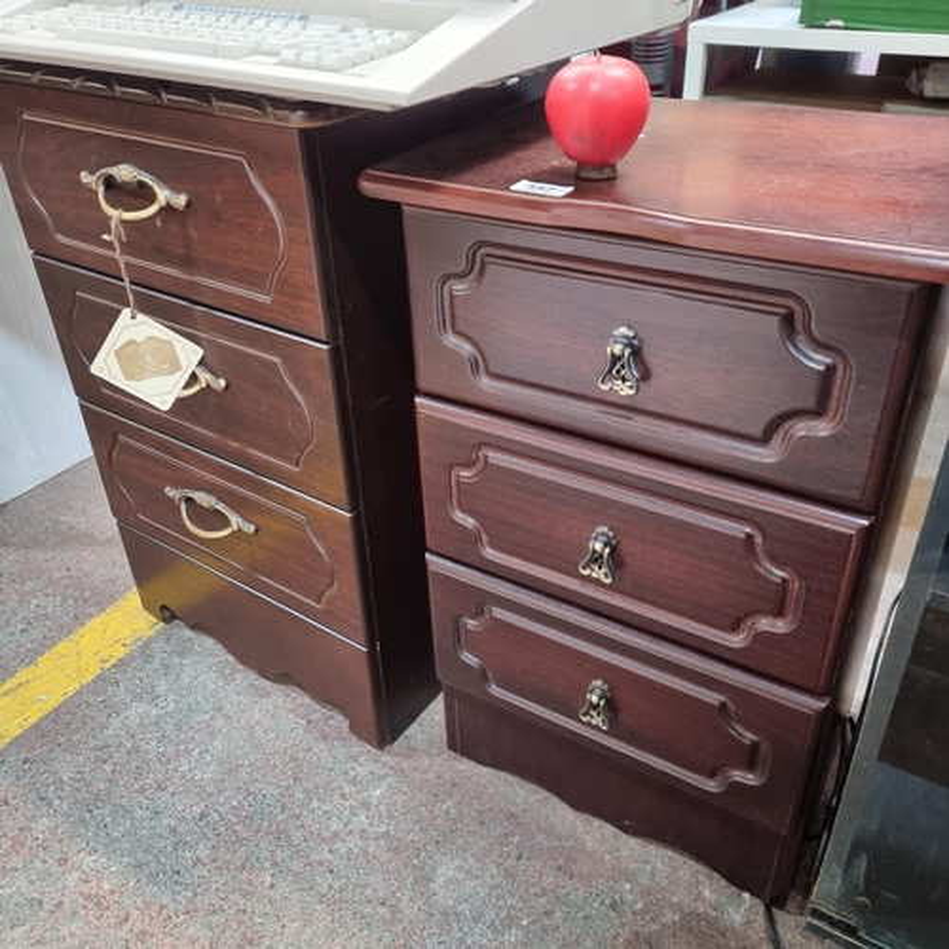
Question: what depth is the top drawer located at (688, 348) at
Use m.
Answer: 1.0

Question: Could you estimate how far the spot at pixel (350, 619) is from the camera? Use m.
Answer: 1.3

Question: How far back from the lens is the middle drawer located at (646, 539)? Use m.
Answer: 1.1

